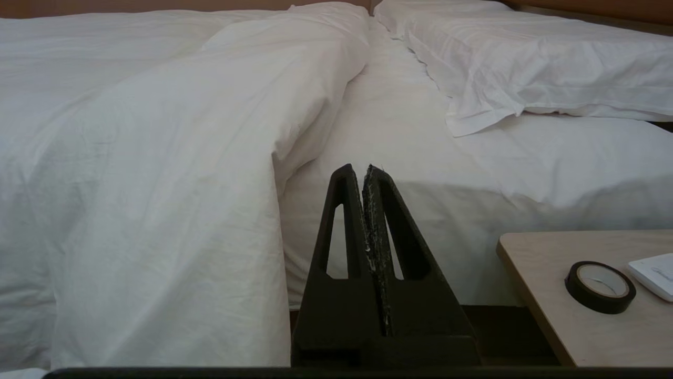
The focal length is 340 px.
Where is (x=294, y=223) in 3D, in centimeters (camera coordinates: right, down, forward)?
(-6.0, 4.7, 47.7)

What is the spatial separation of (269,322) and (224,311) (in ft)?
0.141

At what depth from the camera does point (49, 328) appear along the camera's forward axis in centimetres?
51.4

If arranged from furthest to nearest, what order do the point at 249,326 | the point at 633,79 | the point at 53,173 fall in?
the point at 633,79 > the point at 53,173 > the point at 249,326

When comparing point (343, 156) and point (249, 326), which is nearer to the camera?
point (249, 326)

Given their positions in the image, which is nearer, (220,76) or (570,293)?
(570,293)

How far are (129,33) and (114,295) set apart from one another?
111.1 cm

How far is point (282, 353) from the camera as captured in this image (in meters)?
0.306

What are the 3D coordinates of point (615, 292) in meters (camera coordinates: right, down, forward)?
(0.277, 0.102, 0.337)

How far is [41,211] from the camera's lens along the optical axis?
0.461m

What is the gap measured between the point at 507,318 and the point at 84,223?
24.17 inches

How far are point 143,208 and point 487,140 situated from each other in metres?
0.455

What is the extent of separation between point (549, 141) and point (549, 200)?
9.6 cm

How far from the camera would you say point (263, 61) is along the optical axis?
0.473m

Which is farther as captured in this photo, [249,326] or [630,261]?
[630,261]

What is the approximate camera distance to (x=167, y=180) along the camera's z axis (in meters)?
0.375

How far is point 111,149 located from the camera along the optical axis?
0.408m

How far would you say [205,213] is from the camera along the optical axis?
33.4cm

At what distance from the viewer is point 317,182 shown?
465 mm

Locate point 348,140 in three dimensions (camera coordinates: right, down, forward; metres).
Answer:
(0.017, -0.073, 0.508)

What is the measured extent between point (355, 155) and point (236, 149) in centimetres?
18.3

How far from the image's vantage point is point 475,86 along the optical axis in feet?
1.770

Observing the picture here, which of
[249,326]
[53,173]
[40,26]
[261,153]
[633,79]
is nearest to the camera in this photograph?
[249,326]
